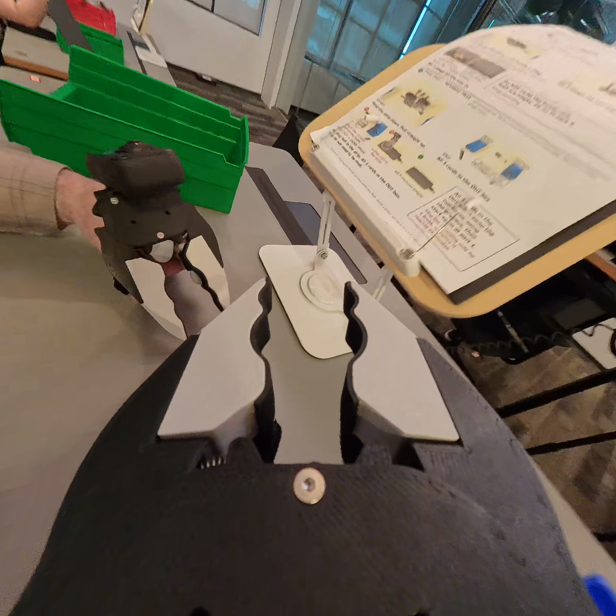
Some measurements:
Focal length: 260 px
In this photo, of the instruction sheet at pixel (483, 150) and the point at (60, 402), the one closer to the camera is the point at (60, 402).
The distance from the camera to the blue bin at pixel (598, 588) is 19 cm.
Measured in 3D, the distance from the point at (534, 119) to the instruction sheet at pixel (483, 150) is 6 cm.
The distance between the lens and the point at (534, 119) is 26 cm.
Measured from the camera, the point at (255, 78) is 442 cm away.
